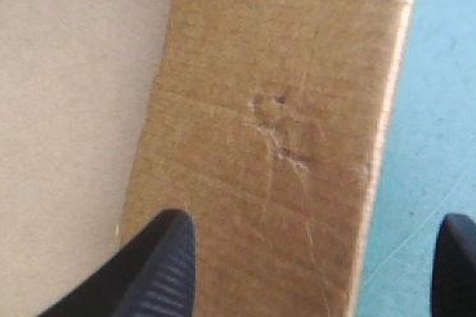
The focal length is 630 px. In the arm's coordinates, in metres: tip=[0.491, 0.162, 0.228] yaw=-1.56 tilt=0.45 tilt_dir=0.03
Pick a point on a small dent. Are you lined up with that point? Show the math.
Small dent: at (283, 128)
Spot straight below the gripper: (311, 227)
Offset right in the image ~ -0.008 m
Offset up in the image ~ 0.026 m
Image right, in the arm's axes = (cos(yaw), sin(yaw)) = (cos(-1.56), sin(-1.56)) = (0.011, -1.000)
Image up, in the arm's axes = (-sin(yaw), cos(yaw)) = (1.000, 0.011)
Move = offset right * image right + offset up * image up = -0.008 * (0.011, -1.000) + 0.026 * (1.000, 0.011) = (0.026, 0.008) m
New position = tip + move = (0.491, 0.162) + (0.026, 0.008) = (0.517, 0.170) m
Distance to move = sqrt(0.026**2 + 0.008**2) = 0.027 m
Lined up (within 0.02 m)? 0.027 >= 0.02, so no
